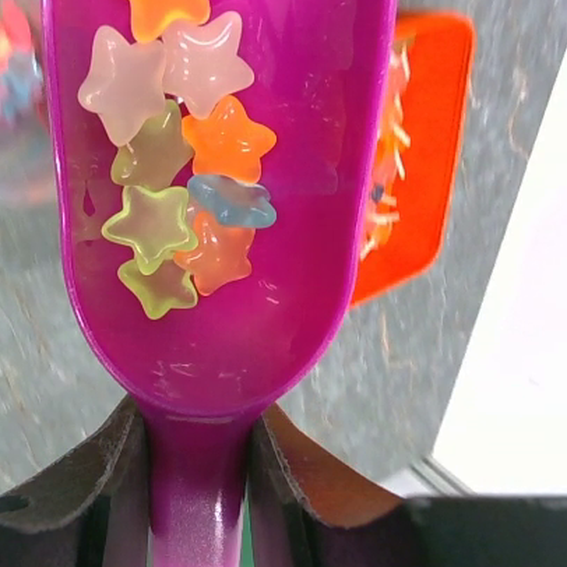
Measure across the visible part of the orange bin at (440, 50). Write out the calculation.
Physical size ≈ 18.6 cm
Edge pixels: (396, 283), (440, 13)
Size in pixels = √((440 − 396)² + (283 − 13)²) = 274 px
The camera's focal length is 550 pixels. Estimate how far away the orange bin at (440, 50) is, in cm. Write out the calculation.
Depth = focal length × physical size ÷ size in pixels = 550 × 18.6 ÷ 274 = 37.3 cm
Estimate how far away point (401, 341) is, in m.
0.579
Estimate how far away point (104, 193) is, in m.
0.103
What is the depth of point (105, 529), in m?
0.067
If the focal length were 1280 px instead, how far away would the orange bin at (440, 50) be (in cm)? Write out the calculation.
Depth = focal length × physical size ÷ size in pixels = 1280 × 18.6 ÷ 274 = 86.9 cm
